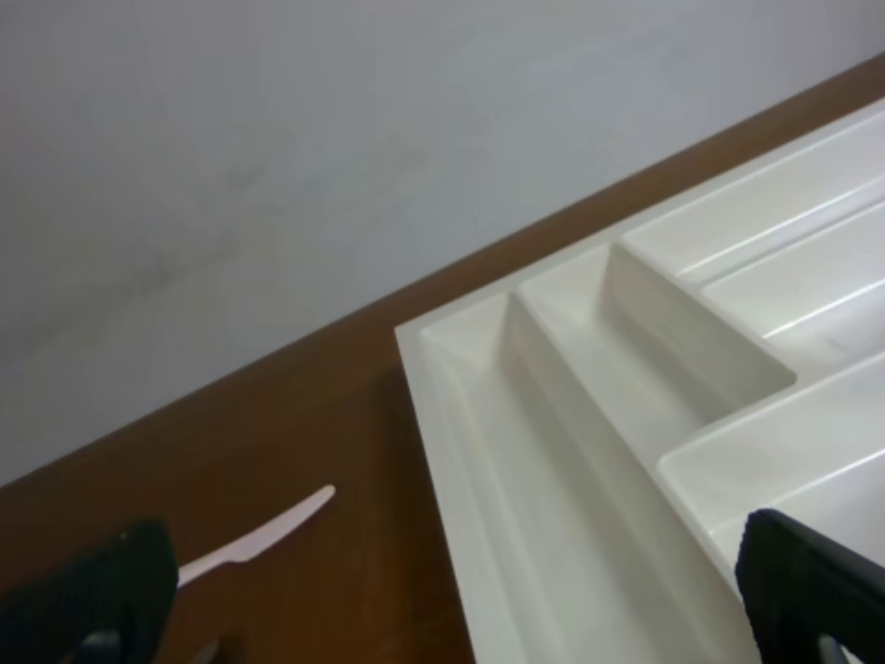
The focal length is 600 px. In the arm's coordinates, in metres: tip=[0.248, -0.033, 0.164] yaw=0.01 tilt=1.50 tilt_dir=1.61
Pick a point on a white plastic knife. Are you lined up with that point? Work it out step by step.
White plastic knife: pixel (255, 541)
Going straight down, the gripper lands: below the picture
Error right in the picture ≈ -0.212 m
Error up in the picture ≈ 0.201 m
Picture right, in the arm's axes = (cos(yaw), sin(yaw)) = (cos(0.01), sin(0.01)) = (1.000, 0.010)
Picture up, in the arm's axes = (-sin(yaw), cos(yaw)) = (-0.010, 1.000)
Move = error right × picture right + error up × picture up = -0.212 × (1.000, 0.010) + 0.201 × (-0.010, 1.000) = (-0.214, 0.199) m
Goal = tip + move = (0.248, -0.033) + (-0.214, 0.199) = (0.034, 0.166) m
Distance to move = √((-0.214)² + 0.199²) = 0.292 m
Lined up (within 0.02 m)? 0.292 ≥ 0.02, so no
